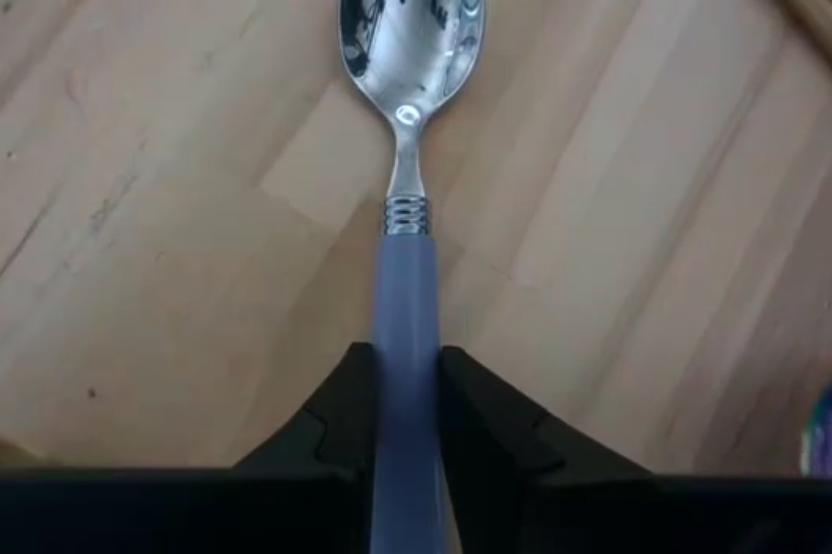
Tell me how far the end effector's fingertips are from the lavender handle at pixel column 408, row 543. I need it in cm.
3.4 centimeters
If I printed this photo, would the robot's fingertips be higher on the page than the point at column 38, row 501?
yes
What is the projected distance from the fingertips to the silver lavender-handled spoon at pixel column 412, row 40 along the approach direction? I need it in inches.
0.7 inches
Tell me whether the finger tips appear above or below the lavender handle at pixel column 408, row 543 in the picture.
above
